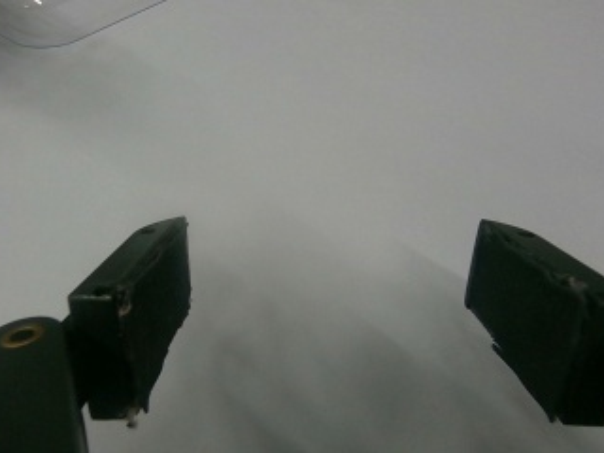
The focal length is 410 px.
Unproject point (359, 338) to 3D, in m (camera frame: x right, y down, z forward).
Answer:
(0.017, 0.033, 0.121)

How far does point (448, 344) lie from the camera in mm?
123

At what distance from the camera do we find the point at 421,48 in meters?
0.23

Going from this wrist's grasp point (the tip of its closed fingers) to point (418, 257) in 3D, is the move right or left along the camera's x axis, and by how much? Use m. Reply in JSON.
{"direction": "right", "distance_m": 0.034}

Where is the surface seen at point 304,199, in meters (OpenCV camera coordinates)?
(0.001, -0.010, 0.153)

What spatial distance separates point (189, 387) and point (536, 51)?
9.95 inches

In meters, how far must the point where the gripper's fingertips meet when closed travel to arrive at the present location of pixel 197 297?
0.04

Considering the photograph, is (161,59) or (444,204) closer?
(444,204)

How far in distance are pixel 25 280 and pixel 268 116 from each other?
4.44 inches

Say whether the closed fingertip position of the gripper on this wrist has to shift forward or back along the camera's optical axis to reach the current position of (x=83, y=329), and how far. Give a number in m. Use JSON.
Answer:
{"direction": "back", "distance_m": 0.049}

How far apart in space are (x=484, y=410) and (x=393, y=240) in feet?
0.19

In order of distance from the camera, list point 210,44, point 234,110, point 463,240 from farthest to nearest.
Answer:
point 210,44
point 234,110
point 463,240

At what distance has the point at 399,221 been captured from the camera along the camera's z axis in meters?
0.15

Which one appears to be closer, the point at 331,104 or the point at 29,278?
the point at 29,278

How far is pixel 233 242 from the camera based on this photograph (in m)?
0.14

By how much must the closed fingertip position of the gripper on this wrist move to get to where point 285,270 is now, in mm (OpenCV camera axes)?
(-10, 8, 21)

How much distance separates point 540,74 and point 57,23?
26.3 cm

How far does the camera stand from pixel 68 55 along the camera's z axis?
20.0 cm

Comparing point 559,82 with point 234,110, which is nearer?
point 234,110

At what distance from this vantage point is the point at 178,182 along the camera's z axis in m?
0.15

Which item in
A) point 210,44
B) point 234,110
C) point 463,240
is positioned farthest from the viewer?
point 210,44

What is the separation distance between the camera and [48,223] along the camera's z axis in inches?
5.40

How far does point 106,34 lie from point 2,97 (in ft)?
0.22

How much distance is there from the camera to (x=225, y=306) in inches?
4.88

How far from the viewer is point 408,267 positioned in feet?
0.45

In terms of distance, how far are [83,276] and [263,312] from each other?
0.187 ft

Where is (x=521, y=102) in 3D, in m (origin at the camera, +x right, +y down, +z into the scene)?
(0.108, -0.061, 0.204)
